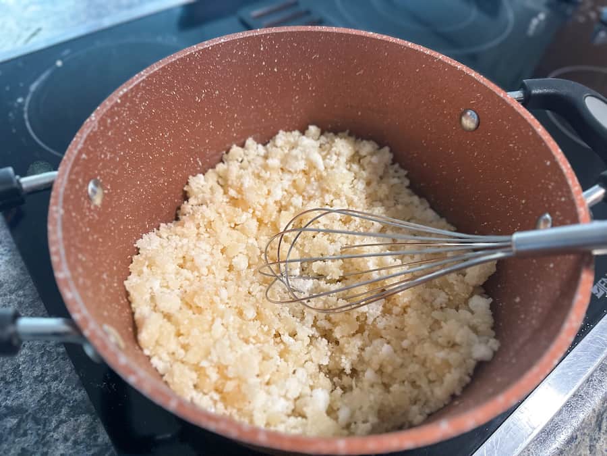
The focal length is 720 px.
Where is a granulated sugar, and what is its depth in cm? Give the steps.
Location: (295, 340)
Opposite edges: (147, 234), (471, 372)
Span in pixels = sqrt((471 - 147)^2 + (372 - 234)^2) = 352 px
Physical span ≈ 17.8 cm
Distance from the camera = focal length * physical span / span in pixels = 720 * 17.8 / 352 = 36.4 cm
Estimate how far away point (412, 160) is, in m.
0.426
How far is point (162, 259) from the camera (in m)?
0.377
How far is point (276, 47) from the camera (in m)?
0.392
